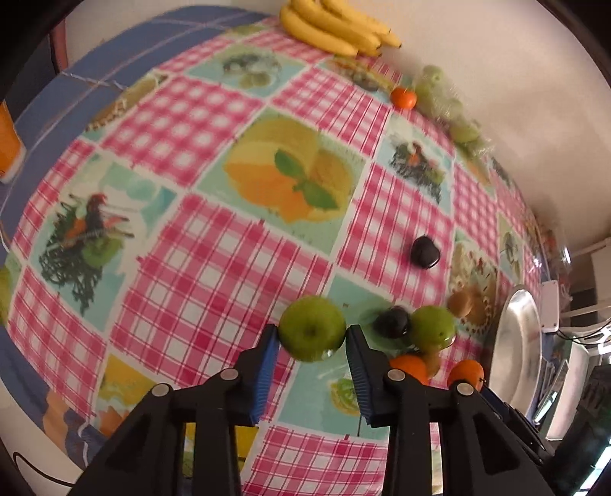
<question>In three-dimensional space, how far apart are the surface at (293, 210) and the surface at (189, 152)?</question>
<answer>Around 10.1 centimeters.</answer>
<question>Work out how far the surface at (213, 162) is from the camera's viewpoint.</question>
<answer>Around 16.1 centimeters.</answer>
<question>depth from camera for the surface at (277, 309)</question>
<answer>Around 15.4 centimeters.</answer>
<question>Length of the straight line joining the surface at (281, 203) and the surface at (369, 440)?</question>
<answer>Around 20.4 centimeters.</answer>
